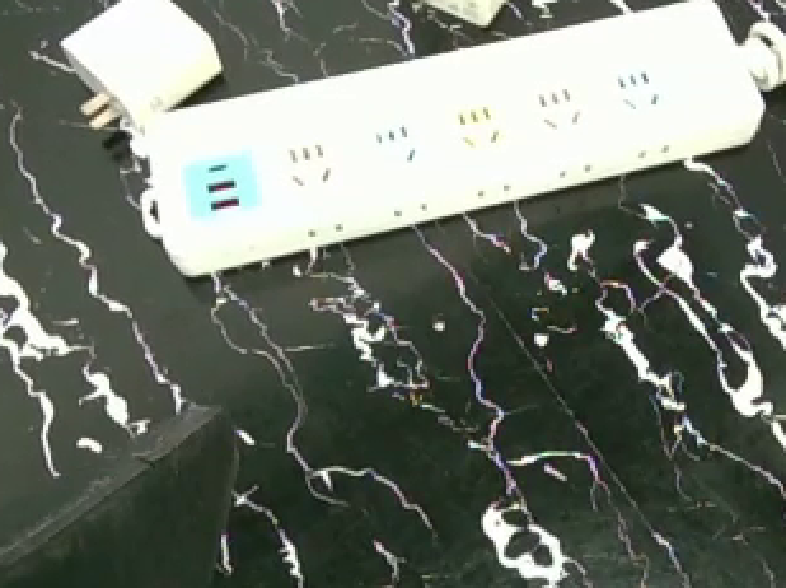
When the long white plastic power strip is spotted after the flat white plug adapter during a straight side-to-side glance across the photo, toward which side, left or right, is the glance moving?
right
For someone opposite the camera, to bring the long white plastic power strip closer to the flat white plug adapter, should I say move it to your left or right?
right
